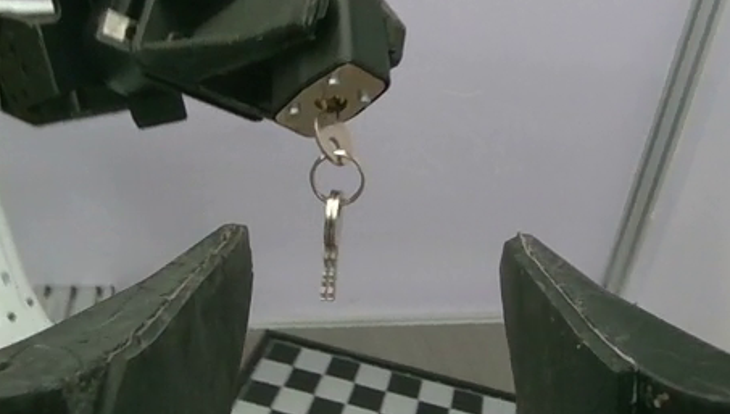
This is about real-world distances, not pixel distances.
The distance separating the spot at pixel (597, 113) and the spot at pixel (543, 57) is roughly 0.122 metres.
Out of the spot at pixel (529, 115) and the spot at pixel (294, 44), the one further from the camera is the spot at pixel (529, 115).
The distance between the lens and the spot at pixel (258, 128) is 0.840 metres.
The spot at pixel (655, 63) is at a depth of 0.911 metres.
